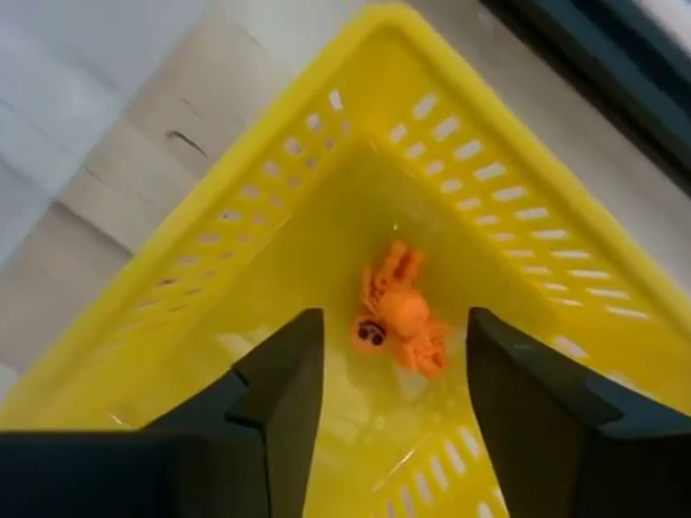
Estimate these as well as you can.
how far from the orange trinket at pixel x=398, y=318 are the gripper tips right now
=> 2.5 cm
